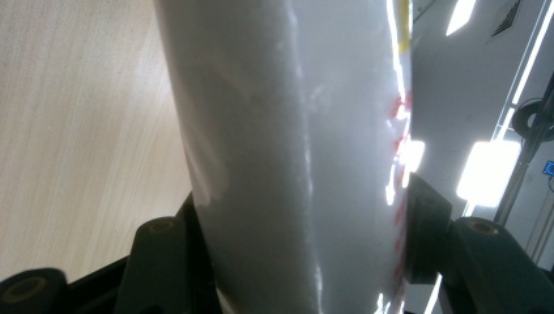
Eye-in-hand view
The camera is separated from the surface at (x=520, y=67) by 171 centimetres.
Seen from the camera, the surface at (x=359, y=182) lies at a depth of 6 centimetres.
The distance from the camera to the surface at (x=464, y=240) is 6 centimetres.
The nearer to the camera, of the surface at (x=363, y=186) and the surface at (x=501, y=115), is the surface at (x=363, y=186).
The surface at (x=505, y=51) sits 177 centimetres from the camera.
